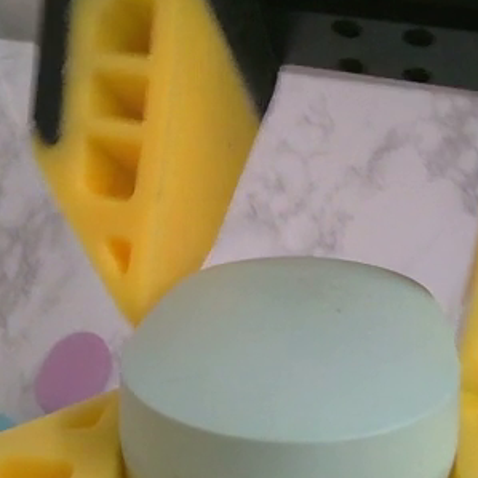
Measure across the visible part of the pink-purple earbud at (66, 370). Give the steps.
Physical size ≈ 5.1 cm
Edges: (33, 383), (111, 354)
Size in the image = √((111 - 33)² + (383 - 354)²) = 83 px
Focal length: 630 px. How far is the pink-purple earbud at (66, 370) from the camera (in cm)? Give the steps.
Depth = focal length · physical size / size in the image = 630 · 5.1 / 83 = 38.7 cm
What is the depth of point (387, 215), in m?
0.538
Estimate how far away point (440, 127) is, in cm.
62.5
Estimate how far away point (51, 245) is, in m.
0.511
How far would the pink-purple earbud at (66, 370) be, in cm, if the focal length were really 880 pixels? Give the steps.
Depth = focal length · physical size / size in the image = 880 · 5.1 / 83 = 54.1 cm
